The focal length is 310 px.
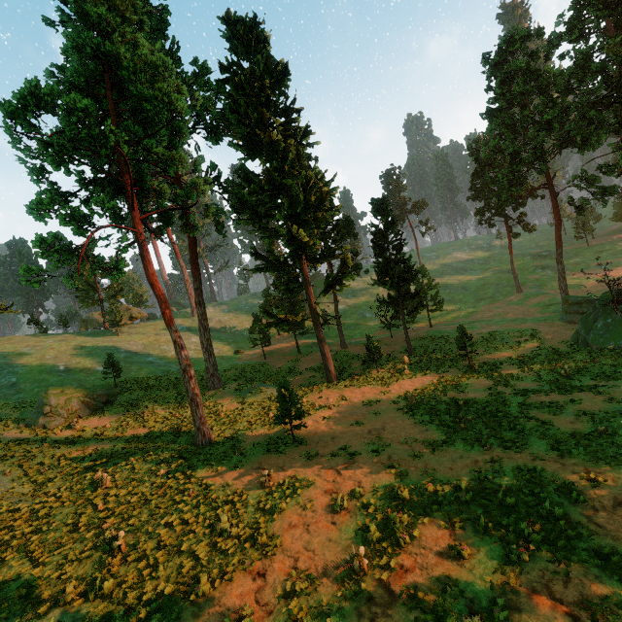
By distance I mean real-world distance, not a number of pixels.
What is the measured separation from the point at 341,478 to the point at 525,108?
127 ft

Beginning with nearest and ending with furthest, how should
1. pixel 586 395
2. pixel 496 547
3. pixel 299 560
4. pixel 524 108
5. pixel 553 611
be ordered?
pixel 553 611
pixel 496 547
pixel 299 560
pixel 586 395
pixel 524 108

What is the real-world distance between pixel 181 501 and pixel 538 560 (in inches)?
491

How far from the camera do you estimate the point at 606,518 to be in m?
9.17

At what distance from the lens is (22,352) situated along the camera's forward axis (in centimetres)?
3950

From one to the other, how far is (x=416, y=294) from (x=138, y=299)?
203 feet

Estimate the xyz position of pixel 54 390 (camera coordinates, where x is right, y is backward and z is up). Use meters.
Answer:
(-20.37, -24.73, -6.30)

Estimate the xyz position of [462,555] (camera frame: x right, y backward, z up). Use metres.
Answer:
(4.27, -8.80, -6.91)

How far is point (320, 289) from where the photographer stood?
223ft

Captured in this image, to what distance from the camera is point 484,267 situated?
215 ft

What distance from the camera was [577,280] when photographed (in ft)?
150

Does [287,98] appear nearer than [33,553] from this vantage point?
No

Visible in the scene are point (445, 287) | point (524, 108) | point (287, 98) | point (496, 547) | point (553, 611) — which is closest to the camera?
point (553, 611)

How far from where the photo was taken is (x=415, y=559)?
905 cm

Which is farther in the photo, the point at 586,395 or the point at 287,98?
the point at 287,98

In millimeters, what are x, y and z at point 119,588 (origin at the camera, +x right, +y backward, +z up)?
(-5670, -9188, -8197)

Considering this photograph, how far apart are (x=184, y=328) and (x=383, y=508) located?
52071mm

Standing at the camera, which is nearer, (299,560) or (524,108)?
(299,560)

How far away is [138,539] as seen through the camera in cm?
1084

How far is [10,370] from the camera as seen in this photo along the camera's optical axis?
33875mm

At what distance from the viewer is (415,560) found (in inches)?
355

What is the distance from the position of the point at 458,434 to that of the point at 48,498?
63.7 feet

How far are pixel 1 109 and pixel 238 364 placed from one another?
29321 millimetres
